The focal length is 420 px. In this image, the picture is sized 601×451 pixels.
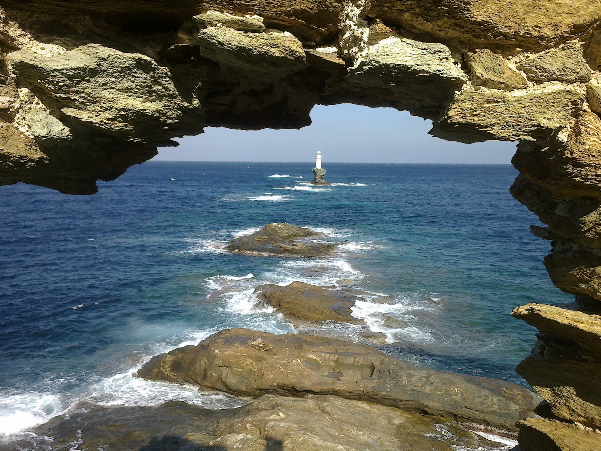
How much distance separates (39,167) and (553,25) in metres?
8.13

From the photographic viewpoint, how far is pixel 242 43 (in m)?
5.83

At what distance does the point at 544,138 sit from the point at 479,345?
48.9 feet

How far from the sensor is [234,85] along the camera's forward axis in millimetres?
7617

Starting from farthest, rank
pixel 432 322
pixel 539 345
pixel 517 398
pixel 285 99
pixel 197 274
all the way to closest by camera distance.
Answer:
pixel 197 274 → pixel 432 322 → pixel 517 398 → pixel 285 99 → pixel 539 345

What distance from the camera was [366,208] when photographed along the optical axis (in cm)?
6253

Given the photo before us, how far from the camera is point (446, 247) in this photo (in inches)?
1515

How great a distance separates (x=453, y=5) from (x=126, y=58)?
4.59 m

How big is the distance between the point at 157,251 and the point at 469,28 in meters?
33.9

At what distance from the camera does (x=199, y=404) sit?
502 inches

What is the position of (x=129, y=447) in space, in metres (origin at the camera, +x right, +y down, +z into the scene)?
(-4.26, 5.50, 10.53)

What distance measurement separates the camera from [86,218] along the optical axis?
52031 millimetres

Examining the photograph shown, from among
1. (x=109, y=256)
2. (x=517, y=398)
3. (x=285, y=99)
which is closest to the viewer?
(x=285, y=99)

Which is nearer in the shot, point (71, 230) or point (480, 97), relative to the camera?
point (480, 97)

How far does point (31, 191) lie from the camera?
7981 cm

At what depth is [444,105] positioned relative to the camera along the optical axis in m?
6.66

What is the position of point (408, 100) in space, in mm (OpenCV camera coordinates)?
(1899, -2196, 7438)

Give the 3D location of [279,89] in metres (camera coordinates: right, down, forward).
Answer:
(-0.42, -2.71, 8.45)

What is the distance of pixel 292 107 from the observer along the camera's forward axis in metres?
8.99

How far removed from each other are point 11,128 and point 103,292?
21189mm

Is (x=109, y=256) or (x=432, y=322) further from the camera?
(x=109, y=256)

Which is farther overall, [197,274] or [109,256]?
[109,256]

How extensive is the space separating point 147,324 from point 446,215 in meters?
47.3
